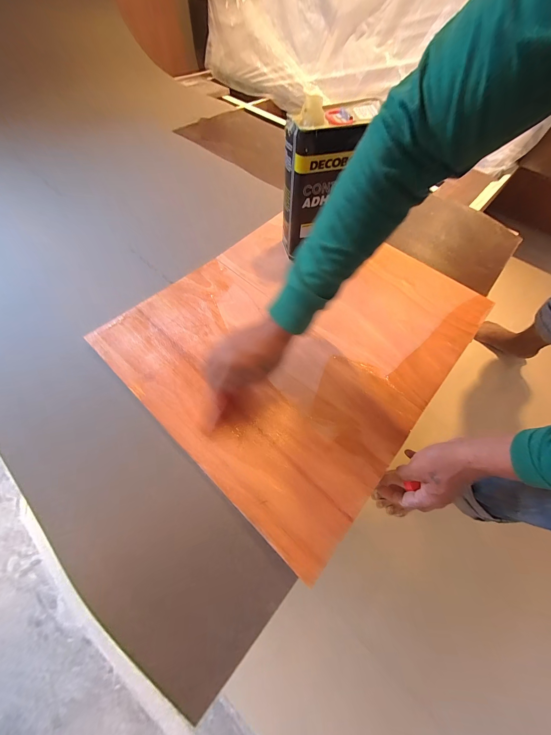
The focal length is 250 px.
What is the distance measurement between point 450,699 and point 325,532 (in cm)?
104.8

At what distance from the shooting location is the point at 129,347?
462 millimetres

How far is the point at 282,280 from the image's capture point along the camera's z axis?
1.853ft

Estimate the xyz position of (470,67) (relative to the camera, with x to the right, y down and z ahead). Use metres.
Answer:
(0.138, -0.213, 0.176)

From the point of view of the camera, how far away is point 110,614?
30.9cm

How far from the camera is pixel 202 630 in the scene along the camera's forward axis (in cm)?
31.6

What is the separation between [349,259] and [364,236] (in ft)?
0.088

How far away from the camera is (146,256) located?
0.882 m

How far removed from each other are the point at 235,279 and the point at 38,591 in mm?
797

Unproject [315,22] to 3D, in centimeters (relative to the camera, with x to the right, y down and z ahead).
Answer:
(14.6, -125.5, 90.4)

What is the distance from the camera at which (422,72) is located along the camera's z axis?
0.667 ft

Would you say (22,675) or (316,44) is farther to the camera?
(316,44)

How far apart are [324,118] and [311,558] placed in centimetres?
66.1

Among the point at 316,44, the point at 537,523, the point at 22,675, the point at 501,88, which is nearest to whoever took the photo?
the point at 501,88

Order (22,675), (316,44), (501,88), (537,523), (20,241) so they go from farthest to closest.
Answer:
(316,44) > (20,241) > (22,675) > (537,523) > (501,88)

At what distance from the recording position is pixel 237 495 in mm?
362

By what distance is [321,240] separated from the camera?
0.950ft

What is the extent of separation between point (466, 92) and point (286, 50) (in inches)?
56.25

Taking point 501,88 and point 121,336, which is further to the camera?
point 121,336

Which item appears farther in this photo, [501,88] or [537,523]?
[537,523]

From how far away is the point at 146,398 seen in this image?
424 millimetres

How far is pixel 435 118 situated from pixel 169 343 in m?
0.458

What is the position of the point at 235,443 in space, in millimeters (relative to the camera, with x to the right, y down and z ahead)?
(-64, 121, 393)
